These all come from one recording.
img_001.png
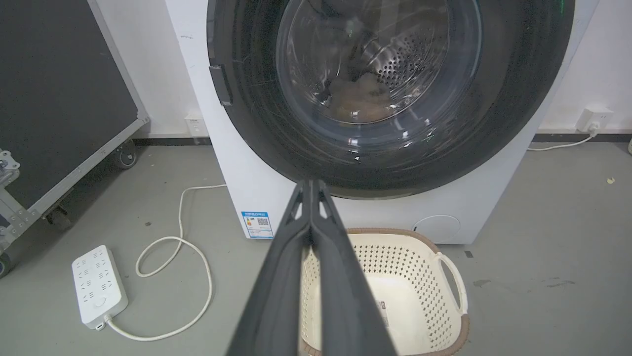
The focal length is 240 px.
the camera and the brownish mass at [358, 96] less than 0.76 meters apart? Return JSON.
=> {"answer": true}
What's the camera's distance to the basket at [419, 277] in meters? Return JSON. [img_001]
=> {"answer_m": 0.534}
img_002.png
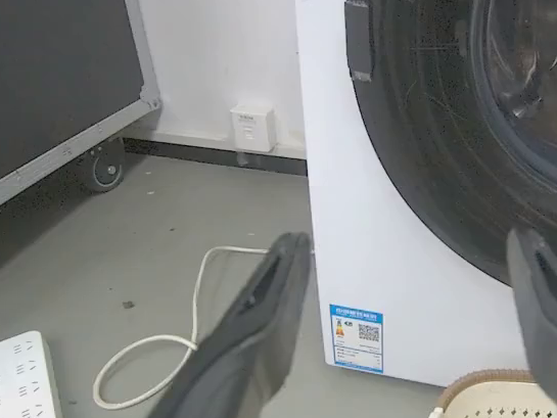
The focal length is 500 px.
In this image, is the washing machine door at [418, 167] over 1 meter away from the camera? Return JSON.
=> {"answer": false}
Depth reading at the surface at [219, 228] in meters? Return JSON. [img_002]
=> {"answer_m": 1.071}
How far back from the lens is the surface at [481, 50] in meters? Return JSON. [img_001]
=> {"answer_m": 0.339}
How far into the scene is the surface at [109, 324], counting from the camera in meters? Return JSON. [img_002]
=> {"answer_m": 0.872}
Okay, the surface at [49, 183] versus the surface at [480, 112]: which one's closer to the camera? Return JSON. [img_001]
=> {"answer": "surface at [480, 112]"}
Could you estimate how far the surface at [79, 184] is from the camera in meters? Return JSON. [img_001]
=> {"answer_m": 0.994}
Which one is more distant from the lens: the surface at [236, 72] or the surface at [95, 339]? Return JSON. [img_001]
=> {"answer": "surface at [95, 339]"}
